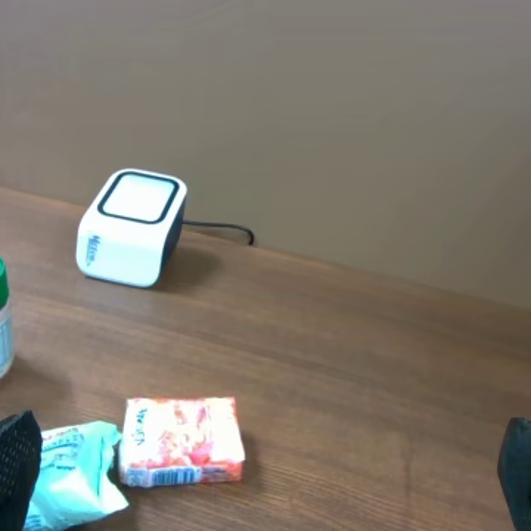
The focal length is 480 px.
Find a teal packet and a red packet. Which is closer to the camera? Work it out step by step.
Teal packet: at (75, 496), depth: about 23.7 cm
Red packet: at (180, 444), depth: about 28.7 cm
Depths: 23.7 < 28.7
Closer to the camera: teal packet
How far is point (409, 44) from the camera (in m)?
0.515
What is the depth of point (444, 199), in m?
0.576
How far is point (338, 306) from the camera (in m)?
0.536
